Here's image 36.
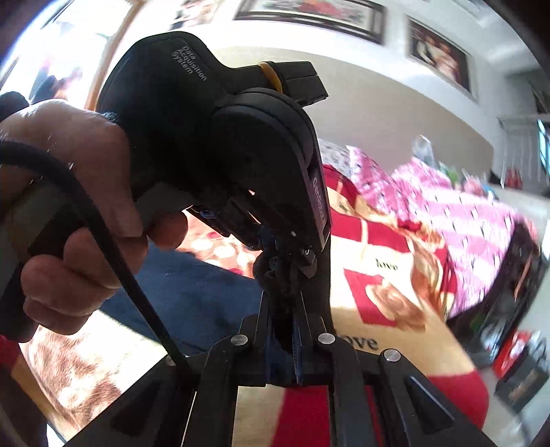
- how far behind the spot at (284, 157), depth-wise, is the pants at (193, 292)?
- About 13.0 centimeters
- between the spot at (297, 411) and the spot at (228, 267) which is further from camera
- The spot at (228, 267)
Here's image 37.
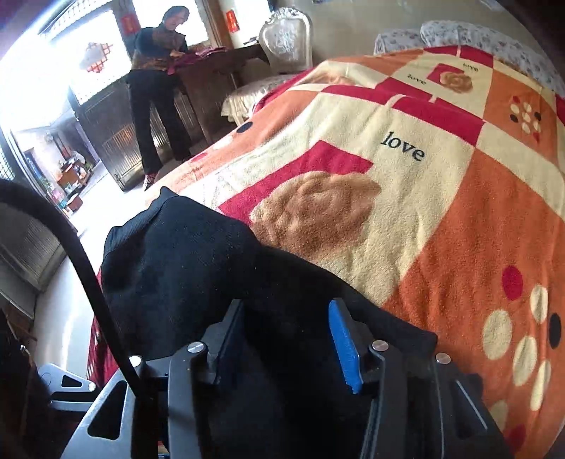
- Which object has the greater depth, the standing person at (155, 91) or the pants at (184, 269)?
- The standing person
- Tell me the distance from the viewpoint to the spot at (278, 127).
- About 29.8 centimeters
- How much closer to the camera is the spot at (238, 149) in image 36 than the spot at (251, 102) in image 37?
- 98.5 centimeters
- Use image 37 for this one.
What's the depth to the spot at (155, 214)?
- About 18.5 centimeters
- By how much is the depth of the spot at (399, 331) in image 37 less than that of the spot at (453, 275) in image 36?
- 39.3 centimeters
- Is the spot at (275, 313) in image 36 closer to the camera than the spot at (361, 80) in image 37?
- Yes
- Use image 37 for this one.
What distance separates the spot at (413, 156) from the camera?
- About 18.4 centimeters
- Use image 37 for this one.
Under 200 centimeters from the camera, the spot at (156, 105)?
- Yes
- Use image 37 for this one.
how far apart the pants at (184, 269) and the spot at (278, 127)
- About 26.4 centimeters
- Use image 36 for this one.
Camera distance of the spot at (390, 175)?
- About 135.4 centimeters
